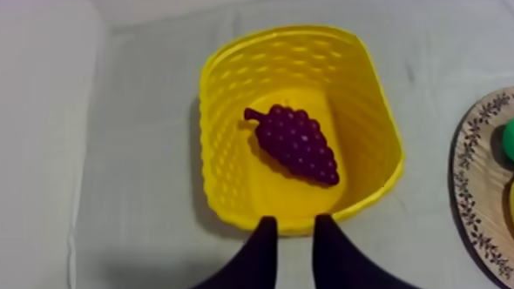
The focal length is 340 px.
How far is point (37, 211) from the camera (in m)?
0.364
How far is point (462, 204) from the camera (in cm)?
37.9
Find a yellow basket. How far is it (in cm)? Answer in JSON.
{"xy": [222, 166], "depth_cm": 37.2}
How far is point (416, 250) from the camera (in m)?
0.375
